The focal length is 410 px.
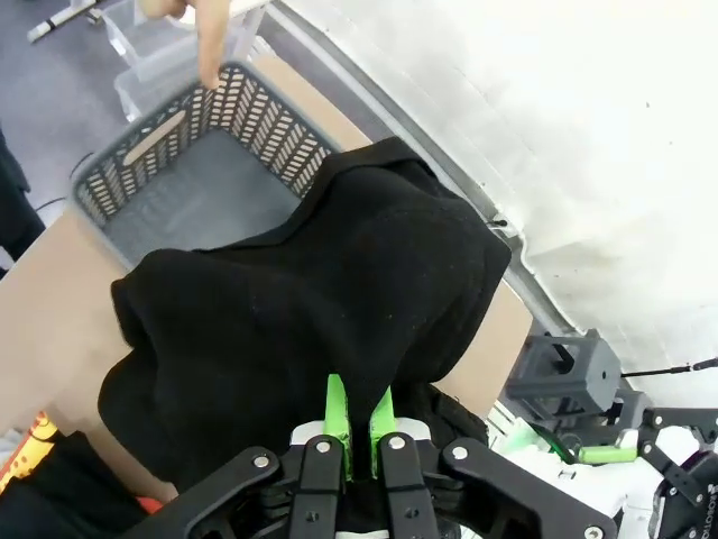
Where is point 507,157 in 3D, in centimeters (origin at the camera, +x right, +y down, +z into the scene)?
(62.7, -47.5, 157.9)

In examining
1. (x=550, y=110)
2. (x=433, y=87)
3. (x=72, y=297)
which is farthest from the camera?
(x=433, y=87)

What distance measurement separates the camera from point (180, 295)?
16.7cm

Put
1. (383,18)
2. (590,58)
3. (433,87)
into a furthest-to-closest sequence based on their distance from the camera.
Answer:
(433,87)
(383,18)
(590,58)

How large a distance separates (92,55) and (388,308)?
69.85 inches

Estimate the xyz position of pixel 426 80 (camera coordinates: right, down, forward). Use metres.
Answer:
(0.284, -0.788, 1.535)

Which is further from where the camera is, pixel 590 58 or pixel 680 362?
pixel 680 362

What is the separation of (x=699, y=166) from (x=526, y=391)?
1.16 meters

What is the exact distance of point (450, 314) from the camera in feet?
0.51

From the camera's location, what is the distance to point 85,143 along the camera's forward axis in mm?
1170

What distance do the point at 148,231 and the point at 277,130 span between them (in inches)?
7.11

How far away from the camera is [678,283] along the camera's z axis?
140.2cm

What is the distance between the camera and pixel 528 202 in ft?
5.50

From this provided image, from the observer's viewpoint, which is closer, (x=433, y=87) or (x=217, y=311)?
(x=217, y=311)

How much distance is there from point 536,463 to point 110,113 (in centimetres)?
167.3

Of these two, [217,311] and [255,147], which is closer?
[217,311]

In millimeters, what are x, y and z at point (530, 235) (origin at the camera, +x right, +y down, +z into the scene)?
(815, -170, 1802)

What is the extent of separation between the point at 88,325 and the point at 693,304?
210.3cm

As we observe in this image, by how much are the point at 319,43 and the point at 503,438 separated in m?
1.73

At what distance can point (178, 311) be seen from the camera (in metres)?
0.17

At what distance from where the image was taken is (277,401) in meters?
0.15

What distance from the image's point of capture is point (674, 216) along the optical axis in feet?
4.01

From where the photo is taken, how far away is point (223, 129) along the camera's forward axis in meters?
0.47
